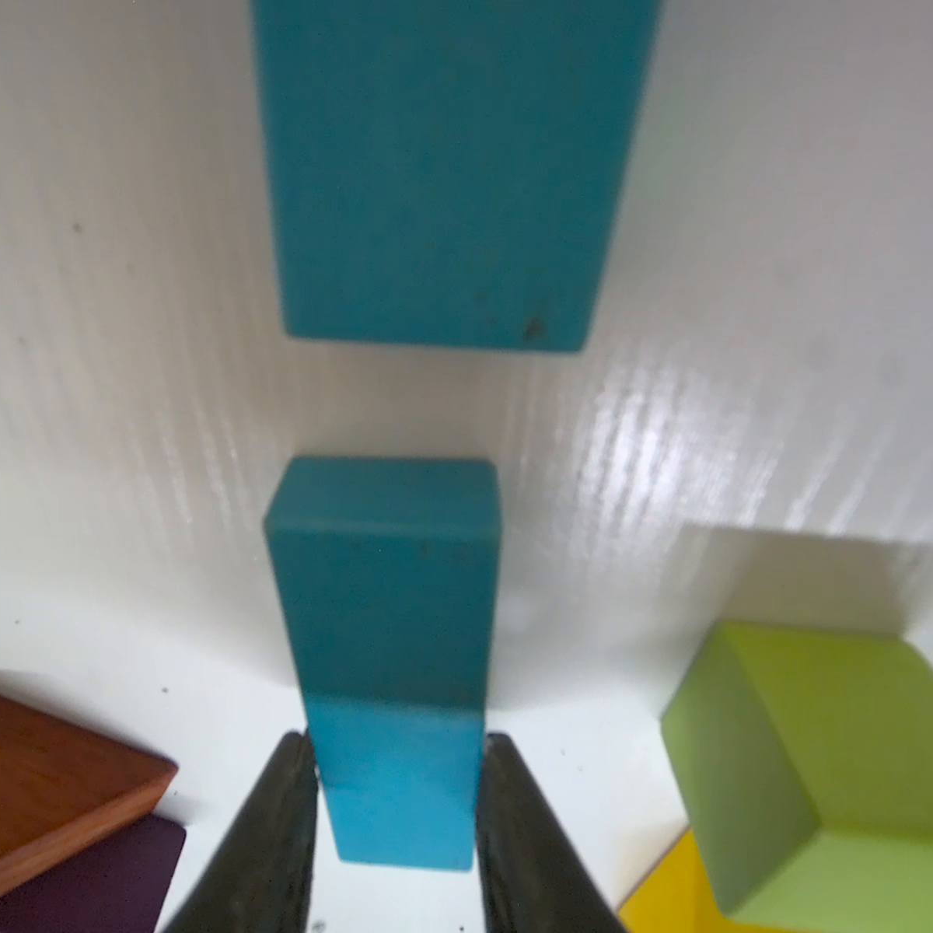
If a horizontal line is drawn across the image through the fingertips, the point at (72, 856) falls below it.
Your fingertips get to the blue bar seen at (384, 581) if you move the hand 0.2 cm left, 4.5 cm up and 0.9 cm back.
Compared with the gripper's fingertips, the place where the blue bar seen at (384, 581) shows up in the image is higher.
